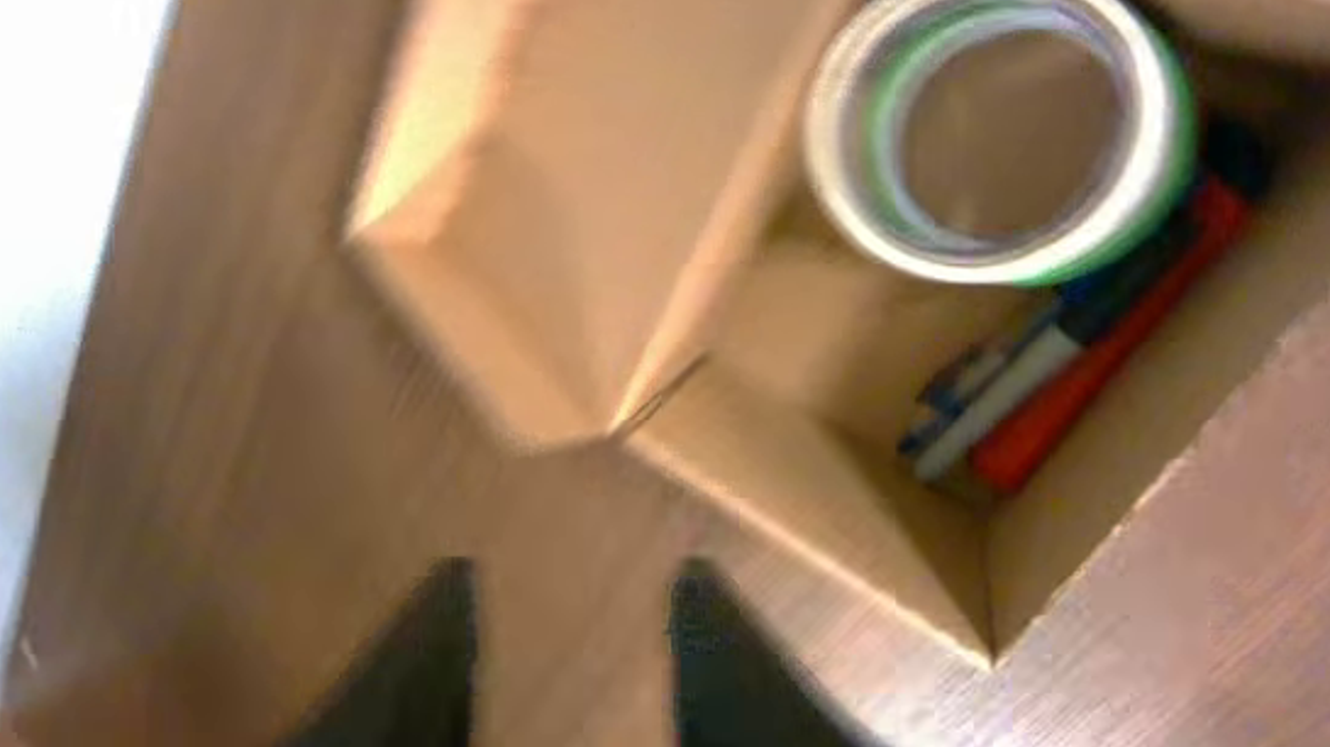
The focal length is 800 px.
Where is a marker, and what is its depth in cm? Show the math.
Location: (1084, 321)
Edges: (915, 470), (1191, 226)
Apparent size = √((1191 − 915)² + (470 − 226)²) = 368 px
True size ≈ 13.2 cm
Distance = focal length × true size ÷ apparent size = 800 × 13.2 ÷ 368 = 28.7 cm
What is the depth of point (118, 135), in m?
0.478
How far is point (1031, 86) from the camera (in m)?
0.288
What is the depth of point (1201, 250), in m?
0.264
